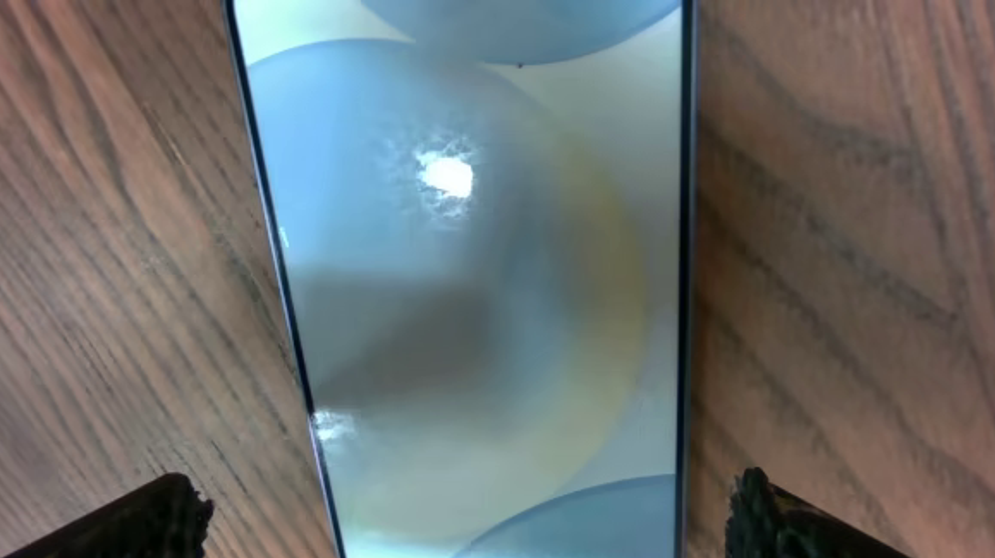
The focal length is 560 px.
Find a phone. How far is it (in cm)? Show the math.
Location: (471, 309)
Endpoints: (293, 309), (681, 309)
Apparent size = 681 - 293 = 388 px
True size ≈ 7.8 cm
Depth = focal length × true size / apparent size = 560 × 7.8 / 388 = 11.3 cm
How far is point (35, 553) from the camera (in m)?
0.066
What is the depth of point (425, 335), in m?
0.113
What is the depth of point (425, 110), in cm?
9.9
